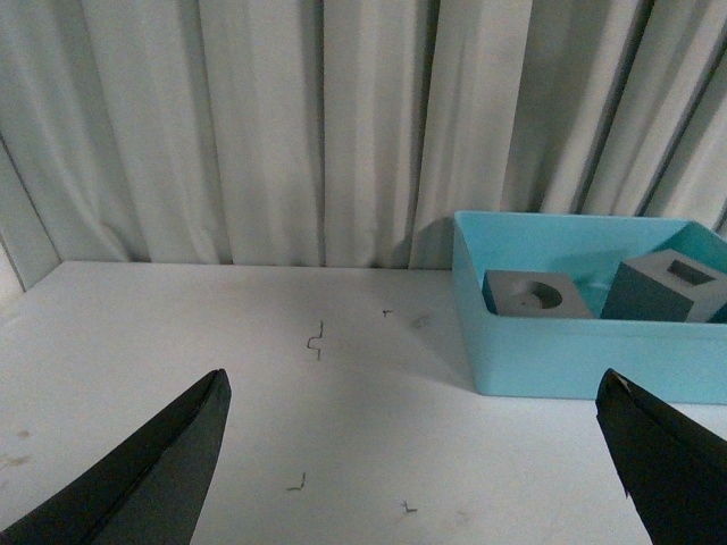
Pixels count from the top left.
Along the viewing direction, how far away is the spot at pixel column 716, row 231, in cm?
about 61.4 cm

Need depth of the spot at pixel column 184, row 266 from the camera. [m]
about 0.659 m

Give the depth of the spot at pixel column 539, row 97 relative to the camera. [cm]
about 54.0 cm

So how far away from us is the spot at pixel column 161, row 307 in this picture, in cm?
about 57.3 cm

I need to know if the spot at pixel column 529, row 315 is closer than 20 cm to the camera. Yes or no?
no

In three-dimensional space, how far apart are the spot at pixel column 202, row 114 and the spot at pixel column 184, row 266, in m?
about 0.222 m

